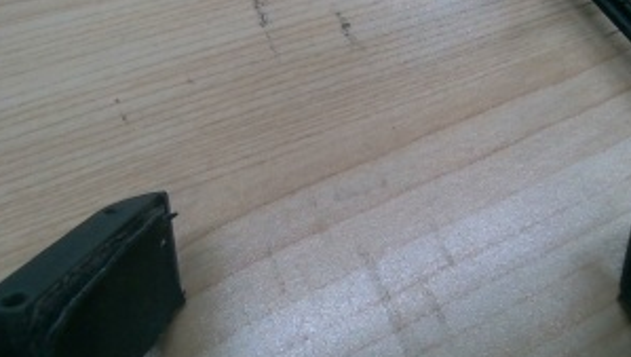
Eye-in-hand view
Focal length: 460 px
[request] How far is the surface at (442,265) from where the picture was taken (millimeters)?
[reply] about 95mm
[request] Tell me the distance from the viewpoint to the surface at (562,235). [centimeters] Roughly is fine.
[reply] about 10cm
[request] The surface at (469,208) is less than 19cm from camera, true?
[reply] yes
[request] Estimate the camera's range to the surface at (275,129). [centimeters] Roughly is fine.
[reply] about 11cm
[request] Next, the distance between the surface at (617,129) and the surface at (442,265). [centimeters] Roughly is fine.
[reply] about 6cm
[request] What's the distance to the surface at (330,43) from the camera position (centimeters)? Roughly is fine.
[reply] about 13cm
